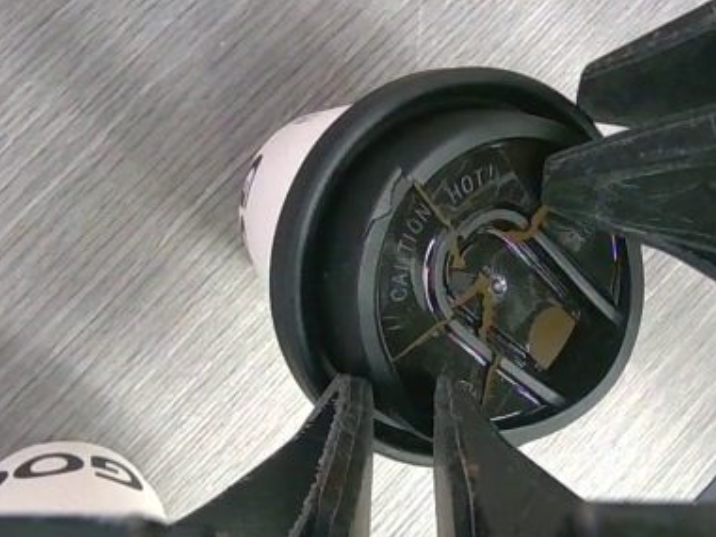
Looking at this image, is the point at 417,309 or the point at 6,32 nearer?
the point at 417,309

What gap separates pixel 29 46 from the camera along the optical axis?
0.226m

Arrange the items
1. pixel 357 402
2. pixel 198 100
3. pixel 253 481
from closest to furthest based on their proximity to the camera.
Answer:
pixel 253 481, pixel 357 402, pixel 198 100

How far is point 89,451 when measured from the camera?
0.247 metres

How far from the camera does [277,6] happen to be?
24.7 centimetres

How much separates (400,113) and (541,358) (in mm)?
60

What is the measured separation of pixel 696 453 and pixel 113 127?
0.307 m

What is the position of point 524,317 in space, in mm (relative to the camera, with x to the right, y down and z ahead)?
(36, 11, 156)

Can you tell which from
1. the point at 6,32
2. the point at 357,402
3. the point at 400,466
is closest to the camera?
the point at 357,402

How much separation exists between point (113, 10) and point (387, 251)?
0.141 meters

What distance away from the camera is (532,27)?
279 millimetres

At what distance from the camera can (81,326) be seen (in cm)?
24.8

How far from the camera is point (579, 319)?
0.529 ft

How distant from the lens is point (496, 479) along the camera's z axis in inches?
3.48

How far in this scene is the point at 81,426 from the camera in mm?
255

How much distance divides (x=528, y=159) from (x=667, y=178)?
31mm

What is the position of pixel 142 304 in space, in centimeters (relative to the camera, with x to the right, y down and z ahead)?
(-7.2, 1.2, 25.3)

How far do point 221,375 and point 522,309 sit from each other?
142mm

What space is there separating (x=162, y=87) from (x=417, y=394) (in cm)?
14.4

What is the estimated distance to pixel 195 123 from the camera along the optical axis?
246 millimetres

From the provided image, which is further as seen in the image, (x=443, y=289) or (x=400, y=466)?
(x=400, y=466)

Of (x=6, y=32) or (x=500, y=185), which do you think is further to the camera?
(x=6, y=32)

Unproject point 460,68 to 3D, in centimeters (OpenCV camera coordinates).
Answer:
(2.1, -4.1, 15.2)
